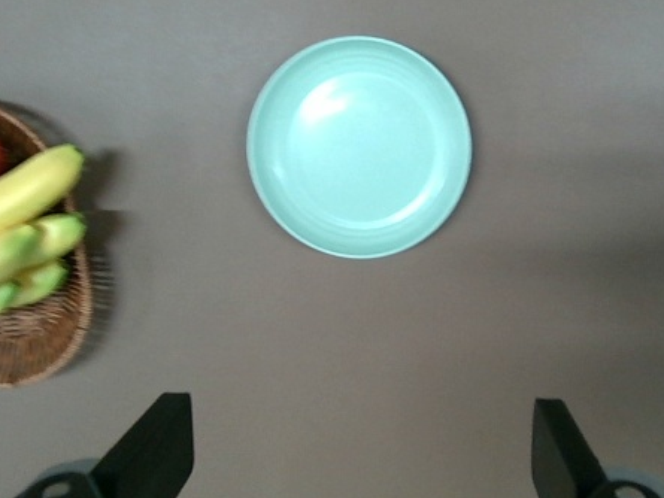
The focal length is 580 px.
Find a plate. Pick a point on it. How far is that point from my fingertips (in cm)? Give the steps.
Where the fingertips would meet: at (363, 430), depth ≈ 16.4 cm
Plate: at (360, 134), depth ≈ 53.3 cm
Forward = object depth − fingertip depth = 53.3 − 16.4 = 36.9 cm
Right of the fingertips ≈ -2.6 cm
Down from the fingertips ≈ -13.3 cm
Distance = √(forward² + right² + down²) = √(36.9² + (-2.6)² + (-13.3)²) = 39.3 cm
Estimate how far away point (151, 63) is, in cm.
53.1
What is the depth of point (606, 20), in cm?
51.5
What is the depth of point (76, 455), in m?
0.61
